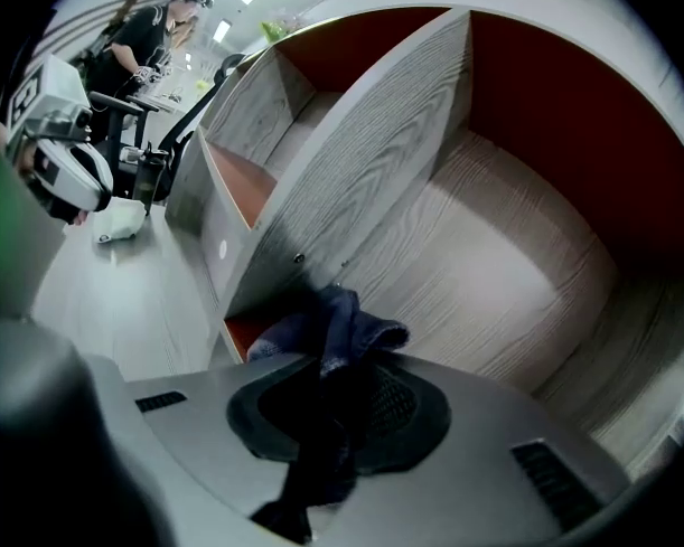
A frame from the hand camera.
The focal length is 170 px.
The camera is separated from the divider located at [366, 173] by 3.7 inches.
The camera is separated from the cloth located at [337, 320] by 4.2 inches.
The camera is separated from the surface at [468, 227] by 5.5 inches.
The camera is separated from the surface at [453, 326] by 5.8 inches.
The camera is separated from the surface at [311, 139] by 2.5 inches.
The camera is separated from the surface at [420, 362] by 3.1 inches.
